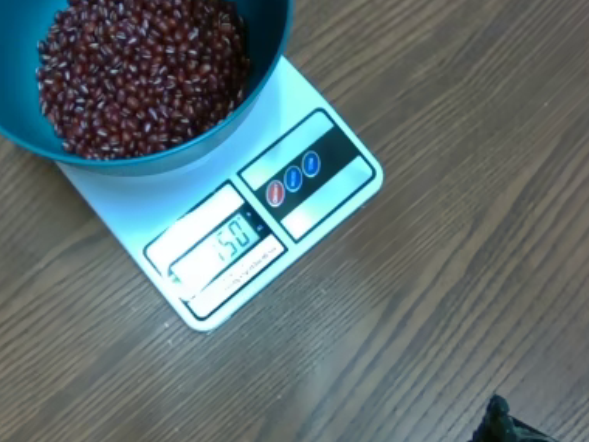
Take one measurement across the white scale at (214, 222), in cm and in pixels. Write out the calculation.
Real span ≈ 15.3 cm
Opposite edges: (129, 253), (322, 95)
Apparent span = √((322 - 129)² + (253 - 95)²) = 249 px
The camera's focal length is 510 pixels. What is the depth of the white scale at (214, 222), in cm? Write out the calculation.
Distance from the camera = focal length · real span / apparent span = 510 · 15.3 / 249 = 31.3 cm
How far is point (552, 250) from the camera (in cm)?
31.3
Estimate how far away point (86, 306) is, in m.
0.309
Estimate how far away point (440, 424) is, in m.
0.293
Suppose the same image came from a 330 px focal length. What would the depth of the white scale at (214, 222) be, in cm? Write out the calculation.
Distance from the camera = focal length · real span / apparent span = 330 · 15.3 / 249 = 20.3 cm
